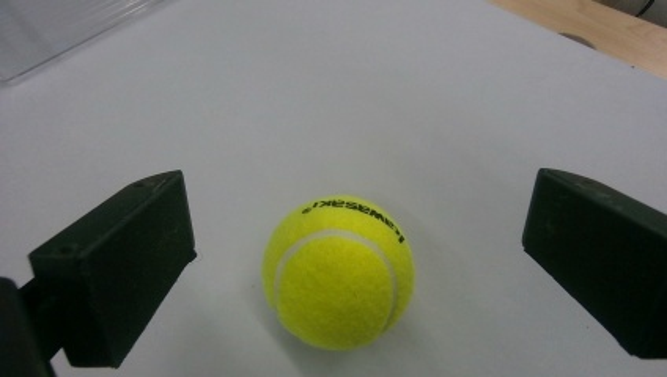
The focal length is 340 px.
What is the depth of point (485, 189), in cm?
21.0
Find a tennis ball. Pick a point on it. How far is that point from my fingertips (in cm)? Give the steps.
Where the fingertips would meet: at (359, 208), depth ≈ 11.2 cm
Tennis ball: at (339, 267), depth ≈ 12.5 cm
Forward = object depth − fingertip depth = 12.5 − 11.2 = 1.3 cm
Right of the fingertips ≈ -0.7 cm
Down from the fingertips ≈ 2.3 cm
Total distance = √(forward² + right² + down²) = √(1.3² + (-0.7)² + 2.3²) = 2.7 cm
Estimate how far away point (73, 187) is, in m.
0.227
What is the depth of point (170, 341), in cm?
17.5
